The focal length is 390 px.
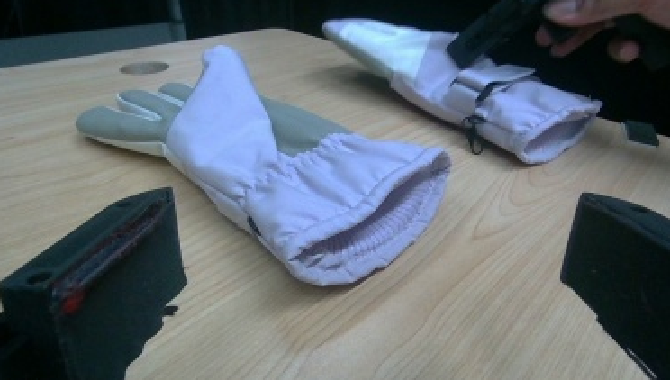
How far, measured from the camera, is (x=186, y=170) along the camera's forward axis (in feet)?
0.691

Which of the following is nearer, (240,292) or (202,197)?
(240,292)

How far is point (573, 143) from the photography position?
299 mm

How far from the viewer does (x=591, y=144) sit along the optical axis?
0.302 m

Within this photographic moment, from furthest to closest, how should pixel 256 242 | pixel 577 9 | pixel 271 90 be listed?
pixel 271 90, pixel 577 9, pixel 256 242

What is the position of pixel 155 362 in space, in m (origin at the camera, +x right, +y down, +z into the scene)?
(-0.064, 0.061, 0.138)

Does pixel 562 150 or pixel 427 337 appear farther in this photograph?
pixel 562 150

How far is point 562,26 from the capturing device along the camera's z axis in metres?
0.276

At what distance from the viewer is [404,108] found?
0.352 meters

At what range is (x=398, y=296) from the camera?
0.557 feet

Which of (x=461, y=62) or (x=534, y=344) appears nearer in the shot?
(x=534, y=344)

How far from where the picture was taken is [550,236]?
0.679ft

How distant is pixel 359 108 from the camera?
0.348m

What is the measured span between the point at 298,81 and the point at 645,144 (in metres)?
0.307

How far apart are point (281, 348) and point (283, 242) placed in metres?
0.039

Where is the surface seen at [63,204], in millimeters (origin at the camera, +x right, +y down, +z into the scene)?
(-149, 8, 214)

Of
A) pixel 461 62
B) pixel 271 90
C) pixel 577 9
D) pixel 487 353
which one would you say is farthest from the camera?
pixel 271 90

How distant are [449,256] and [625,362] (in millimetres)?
78

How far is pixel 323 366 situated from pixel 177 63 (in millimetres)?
404

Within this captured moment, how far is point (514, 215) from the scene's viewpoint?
0.223m

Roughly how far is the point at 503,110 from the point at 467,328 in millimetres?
176

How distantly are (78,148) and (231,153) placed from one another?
0.453ft

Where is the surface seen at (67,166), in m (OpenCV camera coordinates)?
(-0.170, -0.015, 0.247)
